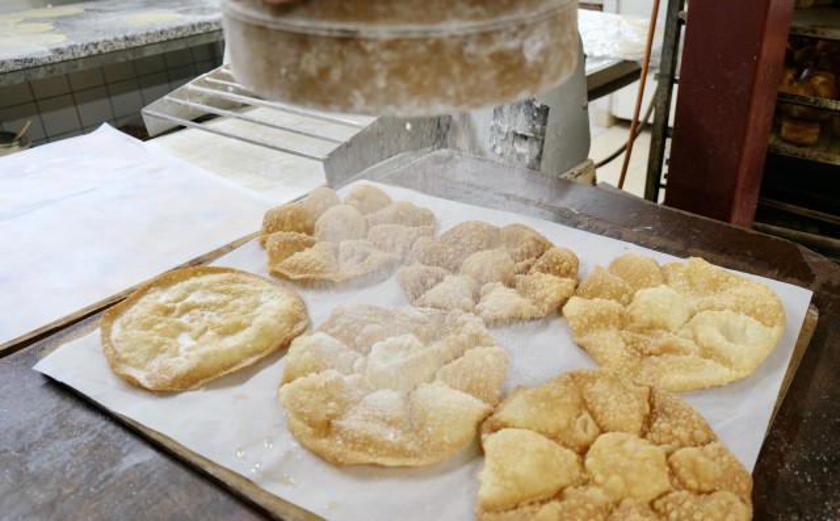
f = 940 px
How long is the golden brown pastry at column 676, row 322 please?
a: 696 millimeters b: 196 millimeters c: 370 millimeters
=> b
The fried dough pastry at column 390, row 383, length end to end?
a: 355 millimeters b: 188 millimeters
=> b
